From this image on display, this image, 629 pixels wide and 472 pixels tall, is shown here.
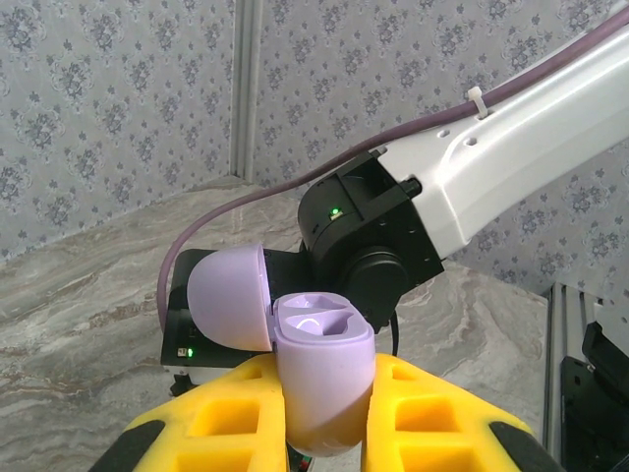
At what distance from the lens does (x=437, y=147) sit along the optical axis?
0.206 m

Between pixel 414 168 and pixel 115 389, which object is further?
pixel 115 389

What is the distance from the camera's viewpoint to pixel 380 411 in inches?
2.57

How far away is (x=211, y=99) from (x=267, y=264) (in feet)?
2.253

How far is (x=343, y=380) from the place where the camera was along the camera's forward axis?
71 millimetres

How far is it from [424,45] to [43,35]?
1.904 feet

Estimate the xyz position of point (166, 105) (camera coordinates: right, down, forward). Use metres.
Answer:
(-0.288, -0.246, 0.722)

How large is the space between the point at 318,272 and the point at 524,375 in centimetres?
43.0

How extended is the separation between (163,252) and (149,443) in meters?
0.602

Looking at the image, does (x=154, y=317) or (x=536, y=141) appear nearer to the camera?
(x=536, y=141)

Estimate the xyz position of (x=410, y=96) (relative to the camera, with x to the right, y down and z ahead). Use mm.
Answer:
(169, -260, 716)

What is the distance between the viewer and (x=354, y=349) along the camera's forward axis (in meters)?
0.071

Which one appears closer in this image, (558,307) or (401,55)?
(558,307)

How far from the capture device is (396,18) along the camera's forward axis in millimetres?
677

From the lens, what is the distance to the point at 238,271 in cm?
7.4

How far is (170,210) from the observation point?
0.732 metres

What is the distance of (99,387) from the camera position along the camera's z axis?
0.397 meters
